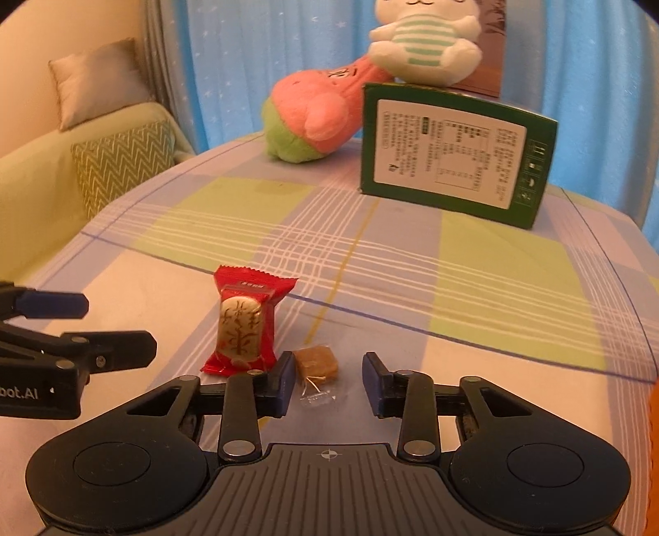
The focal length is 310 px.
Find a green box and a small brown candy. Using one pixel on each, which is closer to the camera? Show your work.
Green box: pixel (447, 149), depth ≈ 27.5 cm
Small brown candy: pixel (316, 361), depth ≈ 16.3 cm
Comparison: 16.3 < 27.5
Closer: small brown candy
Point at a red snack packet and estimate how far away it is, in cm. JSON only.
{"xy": [250, 292], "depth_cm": 16.6}
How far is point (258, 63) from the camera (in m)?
0.78
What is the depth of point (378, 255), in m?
0.25
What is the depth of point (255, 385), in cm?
9.4
